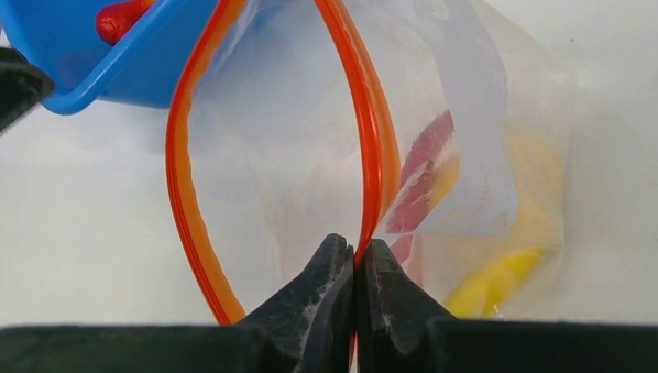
What's the depth of point <50, 219> in this frame?
Answer:
about 57.3 cm
What's the depth of point <248, 197> in this frame?
Answer:
about 43.8 cm
What's the depth of point <4, 118> in this frame?
Answer:
about 21.2 cm
What's the depth of point <99, 185> in this frame?
Answer:
about 54.8 cm
What's the depth of point <135, 33> in this frame?
Answer:
about 37.9 cm
What's the depth of point <89, 161> in this frame?
Answer:
about 55.9 cm
Looking at this photo, what's the depth of point <259, 161>?
Answer:
about 43.6 cm
Can you estimate how far point <99, 185> is from point <248, 197>?
Answer:
about 21.4 cm
